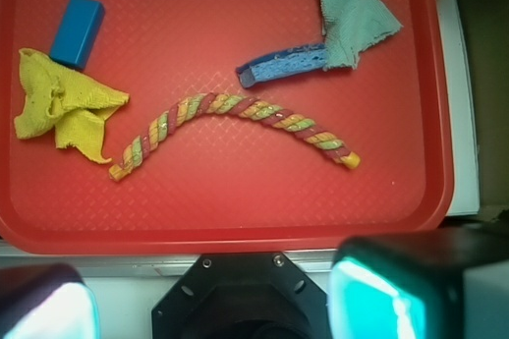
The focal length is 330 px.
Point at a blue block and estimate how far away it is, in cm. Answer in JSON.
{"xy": [78, 31], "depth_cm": 27.3}
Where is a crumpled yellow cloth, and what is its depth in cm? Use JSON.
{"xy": [61, 105], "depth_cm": 25.5}
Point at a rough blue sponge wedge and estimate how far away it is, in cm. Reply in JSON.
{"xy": [283, 63], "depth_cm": 26.1}
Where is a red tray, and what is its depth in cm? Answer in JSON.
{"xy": [211, 216], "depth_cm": 27.7}
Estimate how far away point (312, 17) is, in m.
0.291
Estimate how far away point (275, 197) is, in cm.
27.9
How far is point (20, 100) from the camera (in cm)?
27.8
